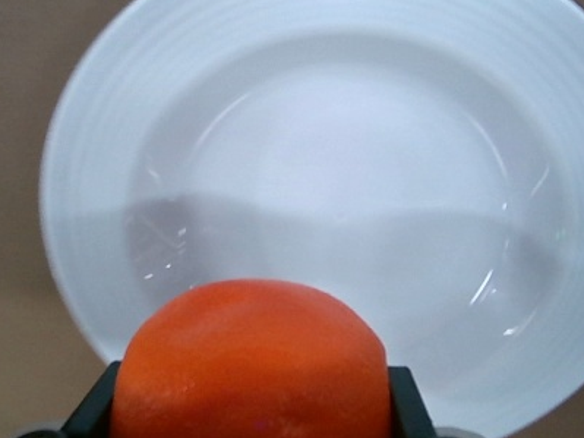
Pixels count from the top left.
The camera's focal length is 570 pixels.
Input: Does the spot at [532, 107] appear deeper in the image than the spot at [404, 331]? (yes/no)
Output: No
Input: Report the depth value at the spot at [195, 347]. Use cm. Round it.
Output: 13 centimetres
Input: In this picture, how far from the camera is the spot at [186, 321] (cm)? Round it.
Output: 14 centimetres
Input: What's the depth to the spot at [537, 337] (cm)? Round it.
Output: 22 centimetres
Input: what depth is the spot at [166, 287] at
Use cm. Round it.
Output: 23 centimetres
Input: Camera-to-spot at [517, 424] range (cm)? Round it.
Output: 23 centimetres
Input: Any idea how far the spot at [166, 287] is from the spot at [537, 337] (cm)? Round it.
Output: 15 centimetres
